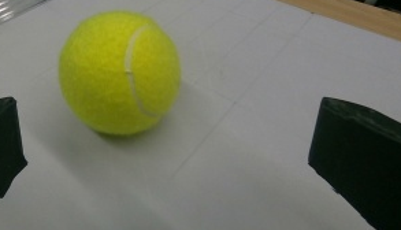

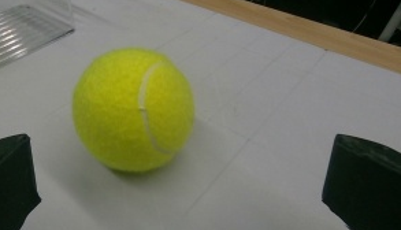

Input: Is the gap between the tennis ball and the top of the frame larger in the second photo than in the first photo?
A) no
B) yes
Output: B
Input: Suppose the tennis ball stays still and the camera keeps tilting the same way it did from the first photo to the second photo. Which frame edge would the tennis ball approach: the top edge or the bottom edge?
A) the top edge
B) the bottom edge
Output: B
